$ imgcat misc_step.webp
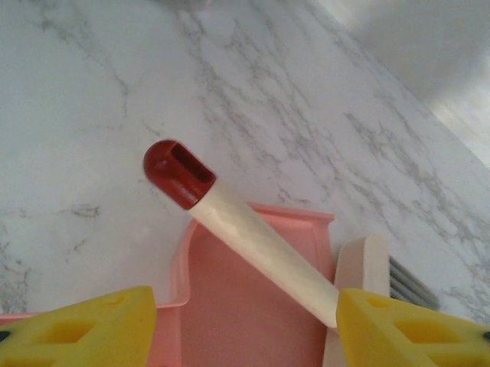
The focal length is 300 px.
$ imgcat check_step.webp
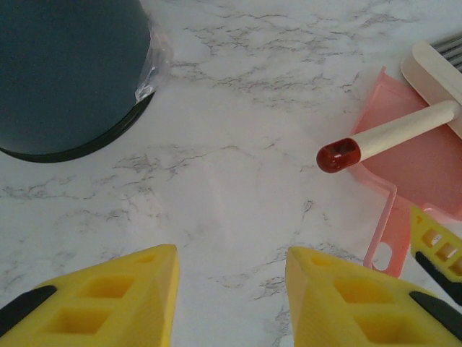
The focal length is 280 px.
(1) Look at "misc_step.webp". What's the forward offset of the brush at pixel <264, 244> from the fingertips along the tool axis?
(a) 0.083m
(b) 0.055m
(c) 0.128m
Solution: (b)
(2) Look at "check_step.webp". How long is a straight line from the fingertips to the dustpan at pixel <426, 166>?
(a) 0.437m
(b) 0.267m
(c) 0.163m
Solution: (b)
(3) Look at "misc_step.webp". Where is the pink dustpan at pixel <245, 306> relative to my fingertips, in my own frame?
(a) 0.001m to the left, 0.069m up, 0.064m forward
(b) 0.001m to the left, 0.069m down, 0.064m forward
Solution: (b)
